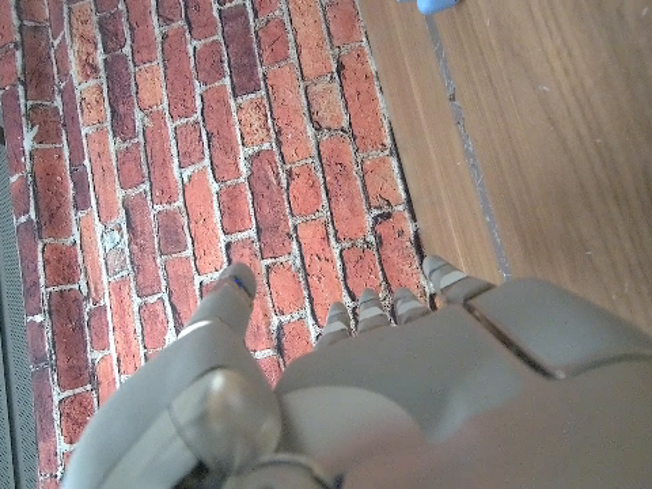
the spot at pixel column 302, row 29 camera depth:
59.1 cm
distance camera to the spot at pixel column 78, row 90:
65.8 cm
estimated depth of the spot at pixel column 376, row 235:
53.5 cm
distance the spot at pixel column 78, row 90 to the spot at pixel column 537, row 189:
86.1 cm
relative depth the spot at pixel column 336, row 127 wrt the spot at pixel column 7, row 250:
-65.2 cm
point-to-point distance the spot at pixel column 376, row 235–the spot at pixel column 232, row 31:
47.2 cm
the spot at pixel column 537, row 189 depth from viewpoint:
19.0 cm
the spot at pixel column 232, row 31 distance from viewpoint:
61.1 cm
